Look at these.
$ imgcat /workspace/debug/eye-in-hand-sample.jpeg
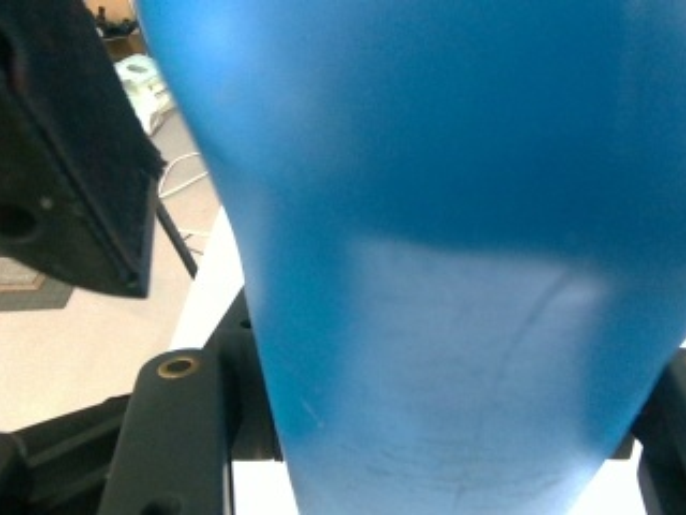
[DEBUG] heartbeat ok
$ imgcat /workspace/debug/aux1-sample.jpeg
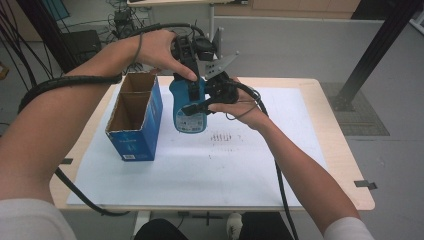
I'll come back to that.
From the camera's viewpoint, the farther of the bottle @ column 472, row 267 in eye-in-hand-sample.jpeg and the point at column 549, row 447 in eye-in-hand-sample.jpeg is the point at column 549, row 447 in eye-in-hand-sample.jpeg.
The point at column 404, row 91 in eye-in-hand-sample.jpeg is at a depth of 3.5 centimeters.
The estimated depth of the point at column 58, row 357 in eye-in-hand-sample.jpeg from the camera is 115.9 centimeters.
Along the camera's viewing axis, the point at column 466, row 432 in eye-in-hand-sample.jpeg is 6.0 centimeters out.
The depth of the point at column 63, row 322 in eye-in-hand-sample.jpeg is 123.6 centimeters.
